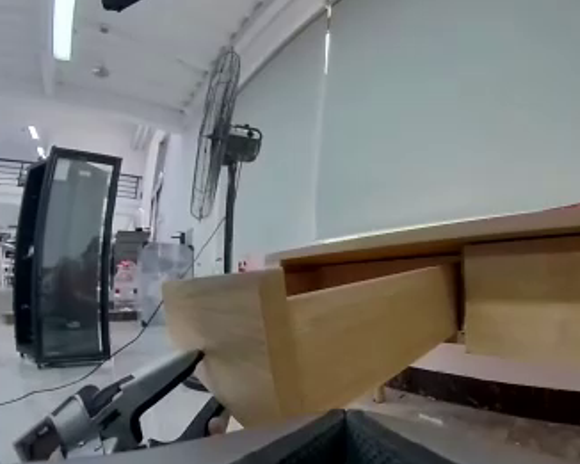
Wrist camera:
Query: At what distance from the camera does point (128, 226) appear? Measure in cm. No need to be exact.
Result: 748 centimeters, roughly.
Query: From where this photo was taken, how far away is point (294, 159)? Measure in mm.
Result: 1871 millimeters.
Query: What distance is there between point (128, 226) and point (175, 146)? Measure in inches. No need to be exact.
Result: Roughly 167 inches in a straight line.
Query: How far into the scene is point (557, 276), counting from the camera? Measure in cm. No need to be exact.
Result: Close to 16 centimeters.
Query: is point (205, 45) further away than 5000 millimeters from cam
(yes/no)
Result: No.
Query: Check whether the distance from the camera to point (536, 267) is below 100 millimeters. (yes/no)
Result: No.
